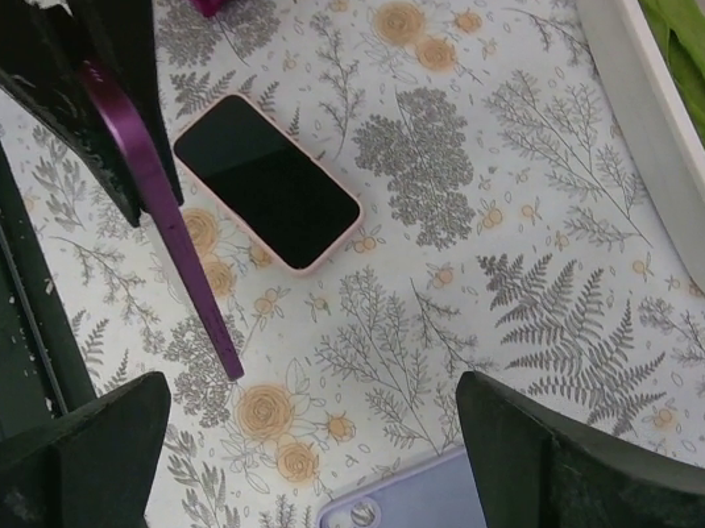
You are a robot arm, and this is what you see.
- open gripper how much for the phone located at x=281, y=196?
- 7.2 centimetres
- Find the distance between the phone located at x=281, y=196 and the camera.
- I'd say 38.3 centimetres.
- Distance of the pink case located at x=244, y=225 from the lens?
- Its depth is about 38.1 centimetres.
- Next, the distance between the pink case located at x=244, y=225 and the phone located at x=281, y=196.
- Close to 3.5 centimetres.
